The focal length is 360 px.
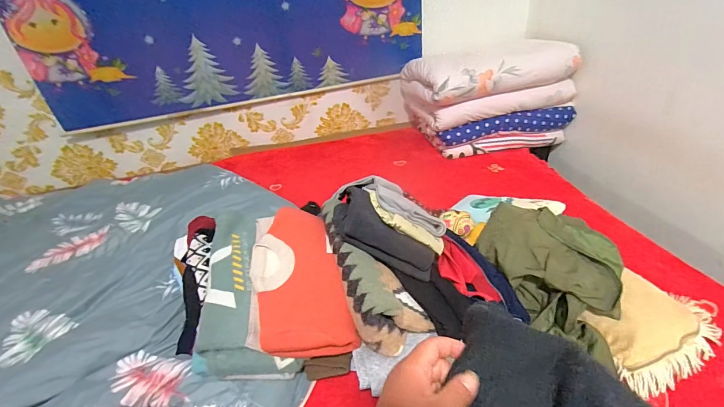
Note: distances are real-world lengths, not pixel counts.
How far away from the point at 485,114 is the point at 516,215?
0.82m

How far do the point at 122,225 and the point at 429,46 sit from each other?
168.0 cm

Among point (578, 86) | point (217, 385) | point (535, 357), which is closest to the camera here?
point (535, 357)

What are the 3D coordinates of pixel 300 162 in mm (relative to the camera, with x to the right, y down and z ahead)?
(-325, -216, 1878)

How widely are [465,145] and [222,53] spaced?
3.939 ft

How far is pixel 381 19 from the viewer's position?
1.76 meters

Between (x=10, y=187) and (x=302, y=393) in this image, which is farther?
(x=10, y=187)

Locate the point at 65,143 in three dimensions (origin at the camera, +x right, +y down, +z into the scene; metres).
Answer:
(-1.423, -0.286, 1.718)

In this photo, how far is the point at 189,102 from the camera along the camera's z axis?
5.661 feet

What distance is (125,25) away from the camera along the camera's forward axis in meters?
1.51

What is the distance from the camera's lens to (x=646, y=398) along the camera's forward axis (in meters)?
0.74

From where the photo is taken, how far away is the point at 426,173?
1584 millimetres

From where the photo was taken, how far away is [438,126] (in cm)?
164.1

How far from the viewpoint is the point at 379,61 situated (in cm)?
187.5

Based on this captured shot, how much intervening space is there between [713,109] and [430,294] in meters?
1.25

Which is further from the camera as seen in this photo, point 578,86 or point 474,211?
point 578,86

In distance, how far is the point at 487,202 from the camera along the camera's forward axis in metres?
1.17

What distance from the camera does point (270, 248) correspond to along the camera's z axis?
90.7 cm

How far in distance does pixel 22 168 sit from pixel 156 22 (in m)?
0.96

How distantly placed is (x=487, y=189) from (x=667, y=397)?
2.819 feet

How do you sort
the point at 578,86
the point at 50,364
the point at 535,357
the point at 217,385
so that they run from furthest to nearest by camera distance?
the point at 578,86 → the point at 50,364 → the point at 217,385 → the point at 535,357

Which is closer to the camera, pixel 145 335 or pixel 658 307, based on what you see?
pixel 658 307

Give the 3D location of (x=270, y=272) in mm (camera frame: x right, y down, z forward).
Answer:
(-220, 166, 862)
